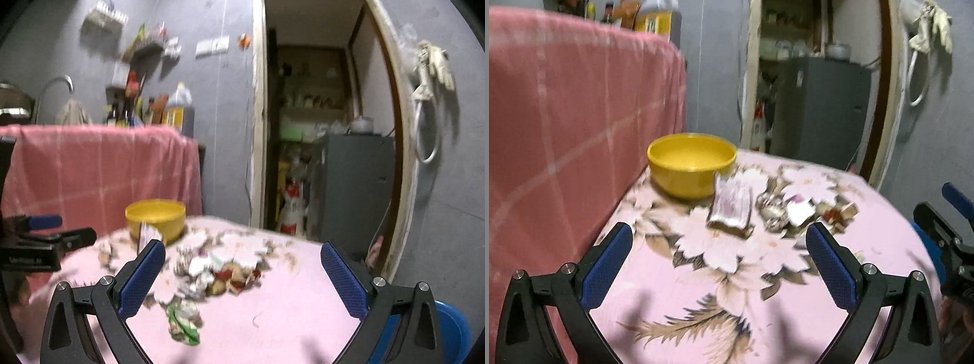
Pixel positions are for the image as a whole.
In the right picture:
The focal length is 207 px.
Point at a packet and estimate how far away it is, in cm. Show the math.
Position in the image: (731, 208)
Edge pixels: (727, 233), (739, 178)
Apparent size = √((739 - 727)² + (233 - 178)²) = 56 px
Real size ≈ 7.0 cm
Depth = focal length × real size / apparent size = 207 × 7.0 / 56 = 25.9 cm
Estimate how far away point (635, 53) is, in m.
0.248
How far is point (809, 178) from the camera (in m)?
0.333
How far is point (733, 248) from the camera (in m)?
0.219
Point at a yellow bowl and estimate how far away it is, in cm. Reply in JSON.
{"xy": [692, 169], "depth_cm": 25.6}
